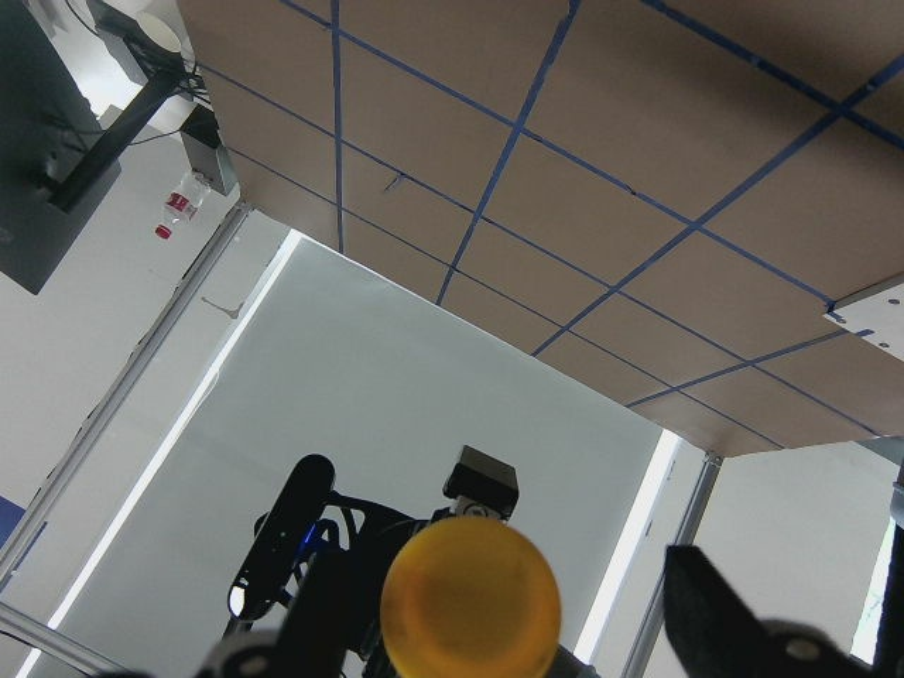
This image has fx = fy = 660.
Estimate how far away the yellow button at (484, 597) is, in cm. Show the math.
Real span ≈ 4.0 cm
Edges: (383, 597), (558, 597)
Span in pixels = 558 - 383 = 175 px
Depth = focal length * real span / span in pixels = 660 * 4.0 / 175 = 15.1 cm
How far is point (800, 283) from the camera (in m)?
0.781
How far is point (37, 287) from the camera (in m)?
1.255
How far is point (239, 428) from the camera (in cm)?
247.2
